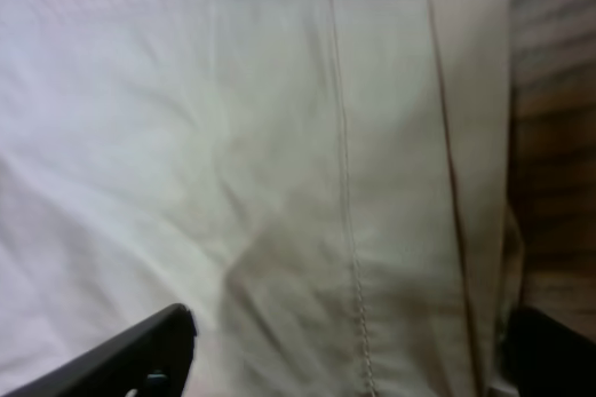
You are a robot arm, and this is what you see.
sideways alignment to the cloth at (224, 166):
Left 0.05 metres
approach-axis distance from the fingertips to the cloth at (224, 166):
0.06 metres
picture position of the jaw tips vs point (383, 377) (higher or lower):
Higher
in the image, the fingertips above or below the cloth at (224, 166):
Below
